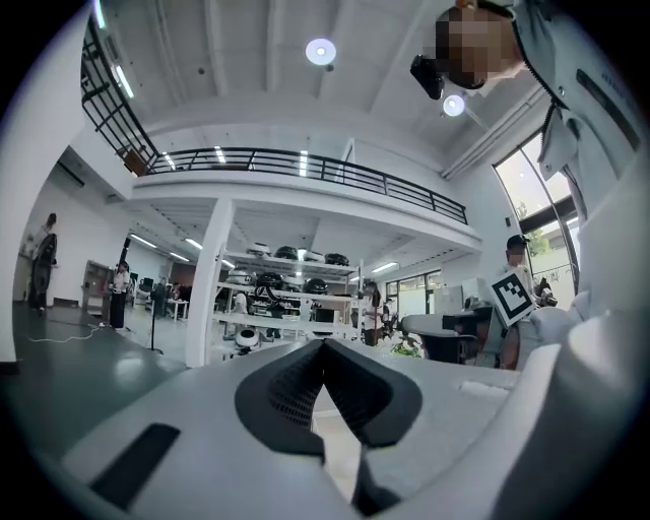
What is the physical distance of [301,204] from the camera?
2126mm

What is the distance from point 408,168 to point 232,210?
4.278 metres

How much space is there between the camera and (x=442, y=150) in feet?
11.871

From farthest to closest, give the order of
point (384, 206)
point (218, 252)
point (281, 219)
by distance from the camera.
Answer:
point (281, 219) > point (384, 206) > point (218, 252)

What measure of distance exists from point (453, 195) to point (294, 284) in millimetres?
5052

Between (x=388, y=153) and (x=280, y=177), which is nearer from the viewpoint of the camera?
(x=280, y=177)

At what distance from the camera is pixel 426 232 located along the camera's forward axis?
2504 mm

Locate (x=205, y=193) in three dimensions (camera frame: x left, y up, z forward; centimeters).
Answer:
(182.0, 104.9, 190.4)

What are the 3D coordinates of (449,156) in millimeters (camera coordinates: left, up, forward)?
(-3952, 3309, 3475)

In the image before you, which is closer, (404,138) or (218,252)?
(218,252)

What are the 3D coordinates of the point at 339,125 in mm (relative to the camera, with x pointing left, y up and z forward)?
(-412, 3593, 3252)

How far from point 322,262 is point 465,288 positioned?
141.46 inches

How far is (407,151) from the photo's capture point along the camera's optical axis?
3371 mm

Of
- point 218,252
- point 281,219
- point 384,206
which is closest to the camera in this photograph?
point 218,252

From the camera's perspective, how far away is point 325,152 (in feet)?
16.469

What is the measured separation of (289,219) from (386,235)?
208.9cm

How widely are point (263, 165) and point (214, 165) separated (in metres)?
1.074

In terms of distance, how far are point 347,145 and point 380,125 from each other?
114.3cm

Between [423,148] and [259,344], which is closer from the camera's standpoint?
[259,344]

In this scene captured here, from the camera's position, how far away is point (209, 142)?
13.726ft

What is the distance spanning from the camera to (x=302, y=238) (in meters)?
3.765

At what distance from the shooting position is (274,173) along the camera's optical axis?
7.852 feet

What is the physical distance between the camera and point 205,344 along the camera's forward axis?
1564 millimetres
